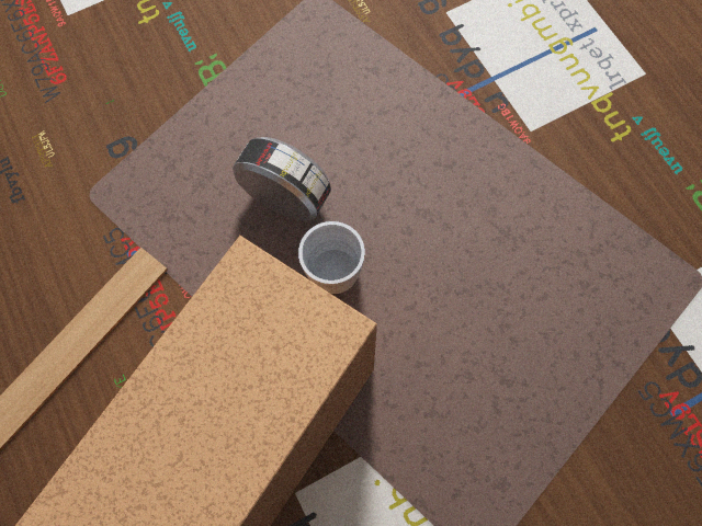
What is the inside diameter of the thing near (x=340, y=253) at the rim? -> About 5.0 centimeters.
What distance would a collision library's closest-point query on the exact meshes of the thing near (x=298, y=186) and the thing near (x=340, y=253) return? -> About 1.5 centimeters.
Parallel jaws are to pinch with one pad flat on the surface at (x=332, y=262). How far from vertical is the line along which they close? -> About 0°.
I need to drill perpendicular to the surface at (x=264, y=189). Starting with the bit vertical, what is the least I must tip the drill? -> About 90°.
